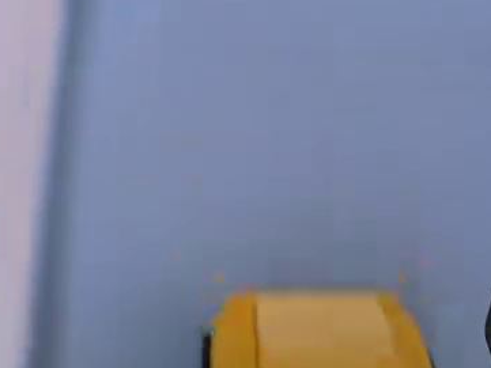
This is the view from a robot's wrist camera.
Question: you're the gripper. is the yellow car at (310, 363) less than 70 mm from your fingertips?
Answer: Yep

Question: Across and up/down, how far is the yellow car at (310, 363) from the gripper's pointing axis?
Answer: 18 mm to the right, then 28 mm down

